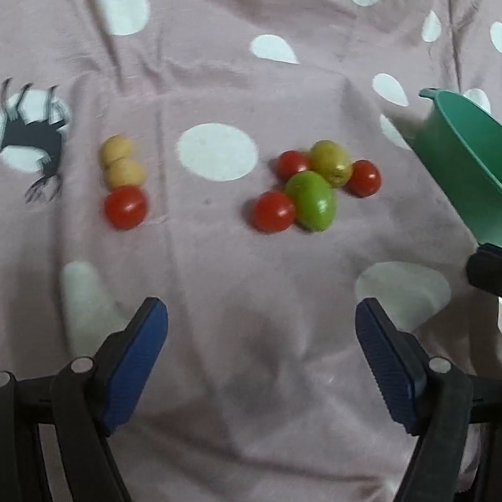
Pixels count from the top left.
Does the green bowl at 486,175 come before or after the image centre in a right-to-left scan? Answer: before
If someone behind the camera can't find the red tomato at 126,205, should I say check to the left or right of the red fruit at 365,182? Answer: left
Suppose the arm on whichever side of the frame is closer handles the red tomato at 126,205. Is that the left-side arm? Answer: yes
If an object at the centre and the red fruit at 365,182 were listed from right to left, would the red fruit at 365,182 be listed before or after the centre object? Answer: before
